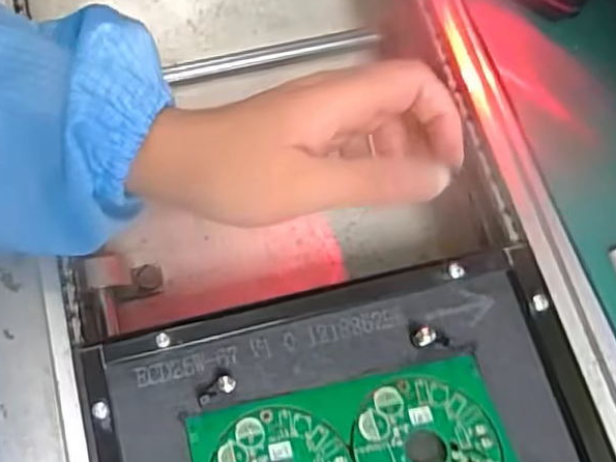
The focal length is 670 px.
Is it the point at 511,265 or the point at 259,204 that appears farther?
the point at 511,265

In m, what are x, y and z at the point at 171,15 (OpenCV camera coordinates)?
(-0.109, -0.169, 0.513)

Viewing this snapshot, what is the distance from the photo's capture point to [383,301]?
0.353 meters

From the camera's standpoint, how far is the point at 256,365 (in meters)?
0.334

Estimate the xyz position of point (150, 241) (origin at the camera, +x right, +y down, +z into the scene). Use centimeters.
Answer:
(-11.0, 0.8, 45.3)

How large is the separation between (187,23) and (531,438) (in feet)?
1.214

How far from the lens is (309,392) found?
333 millimetres

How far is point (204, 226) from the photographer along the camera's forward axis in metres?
0.467

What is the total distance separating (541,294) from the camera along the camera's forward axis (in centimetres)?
35.6

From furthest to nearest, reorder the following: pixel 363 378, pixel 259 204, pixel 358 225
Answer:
pixel 358 225 > pixel 363 378 > pixel 259 204

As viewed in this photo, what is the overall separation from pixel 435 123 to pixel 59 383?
215mm

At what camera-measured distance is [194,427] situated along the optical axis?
12.45 inches

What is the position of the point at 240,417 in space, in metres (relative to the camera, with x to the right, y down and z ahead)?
(-0.034, 0.090, 0.323)

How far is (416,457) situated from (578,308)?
0.113 metres

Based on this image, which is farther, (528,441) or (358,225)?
(358,225)

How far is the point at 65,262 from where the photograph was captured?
338 mm

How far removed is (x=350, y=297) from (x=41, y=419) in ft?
0.524

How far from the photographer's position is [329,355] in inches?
13.45

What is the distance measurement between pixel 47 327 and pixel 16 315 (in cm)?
1.7

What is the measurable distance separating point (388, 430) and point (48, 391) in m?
0.163

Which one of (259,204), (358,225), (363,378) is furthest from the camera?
(358,225)

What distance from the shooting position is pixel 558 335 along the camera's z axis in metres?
0.357

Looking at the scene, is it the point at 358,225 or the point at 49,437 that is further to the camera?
the point at 358,225
